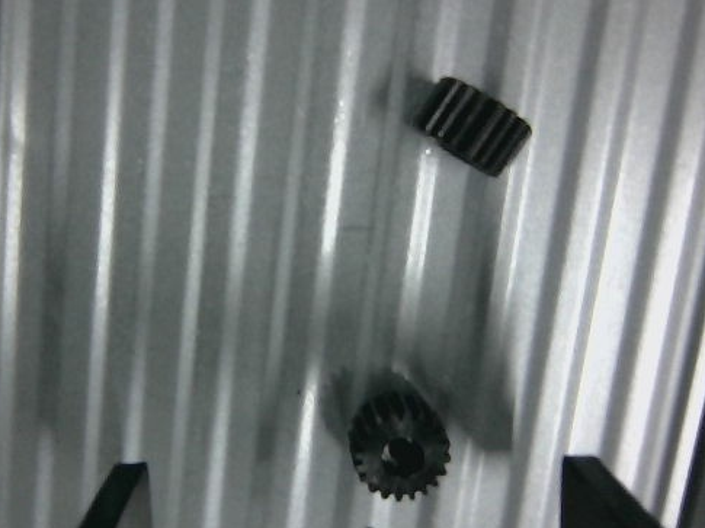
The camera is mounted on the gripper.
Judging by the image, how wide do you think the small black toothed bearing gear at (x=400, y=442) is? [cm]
2.1 centimetres

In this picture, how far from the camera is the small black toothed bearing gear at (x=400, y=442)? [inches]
5.9 inches

